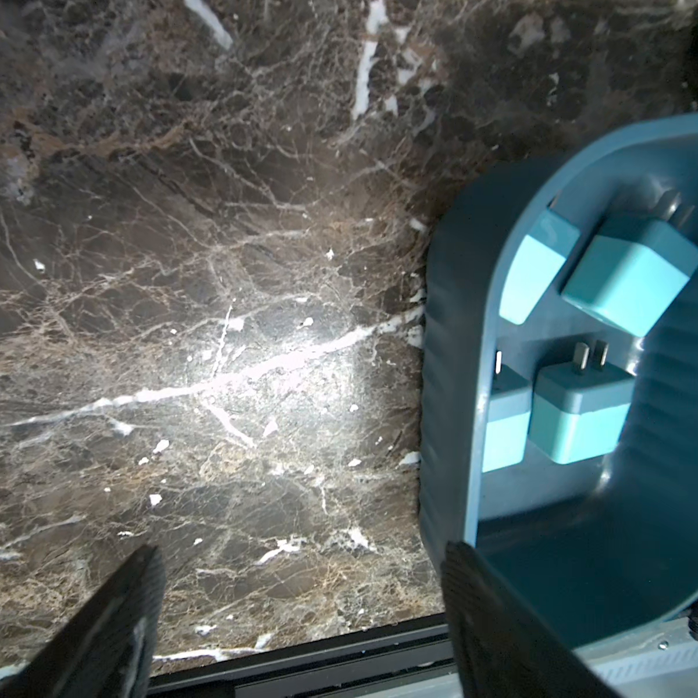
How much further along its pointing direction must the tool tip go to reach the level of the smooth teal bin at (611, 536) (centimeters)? 10.9 cm along the approach axis.
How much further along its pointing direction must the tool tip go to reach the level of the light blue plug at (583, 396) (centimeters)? 10.3 cm along the approach axis.
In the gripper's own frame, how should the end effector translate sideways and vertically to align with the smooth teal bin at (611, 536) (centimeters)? The in-plane displacement from the gripper axis to the smooth teal bin at (611, 536) amounts to 20.2 cm to the right and 13.1 cm down.
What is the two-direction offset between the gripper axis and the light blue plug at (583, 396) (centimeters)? Aligning the claw with the light blue plug at (583, 396) in the end effector's frame takes 14.5 cm to the right and 2.6 cm down.
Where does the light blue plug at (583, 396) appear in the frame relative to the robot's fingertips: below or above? In the frame, the light blue plug at (583, 396) is above the robot's fingertips.
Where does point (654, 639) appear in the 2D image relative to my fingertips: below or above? Point (654, 639) appears below the fingertips in the 2D image.
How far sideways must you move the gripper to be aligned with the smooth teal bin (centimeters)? 20.2 cm to the right to line up with the smooth teal bin.
